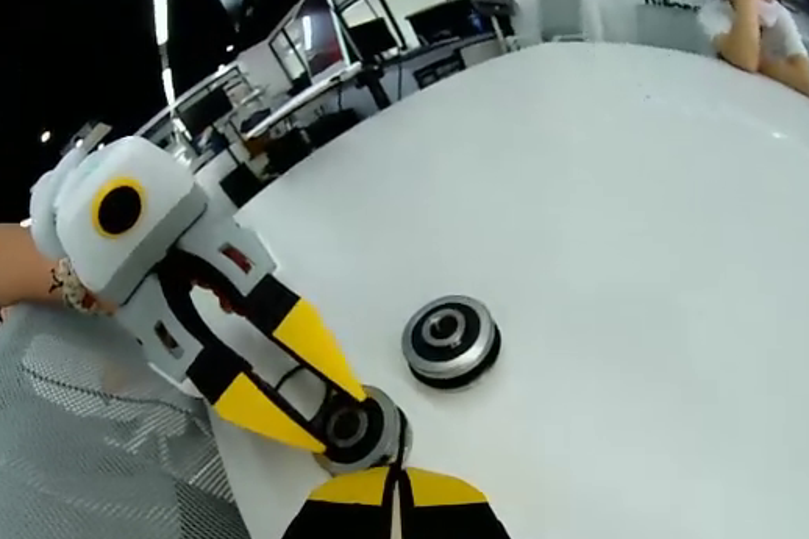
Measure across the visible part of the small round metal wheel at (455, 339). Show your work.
Actual size: about 4.0 cm
Edge pixels: (408, 363), (492, 321)
Size in pixels = sqrt((492 - 408)^2 + (363 - 321)^2) = 94 px
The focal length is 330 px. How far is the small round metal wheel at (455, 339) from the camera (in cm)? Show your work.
Distance = focal length * actual size / size in pixels = 330 * 4.0 / 94 = 14.0 cm
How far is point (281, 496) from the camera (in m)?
0.14
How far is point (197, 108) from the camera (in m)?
2.62
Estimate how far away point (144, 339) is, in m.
0.12
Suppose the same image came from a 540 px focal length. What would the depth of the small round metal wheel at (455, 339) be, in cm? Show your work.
Distance = focal length * actual size / size in pixels = 540 * 4.0 / 94 = 23.0 cm
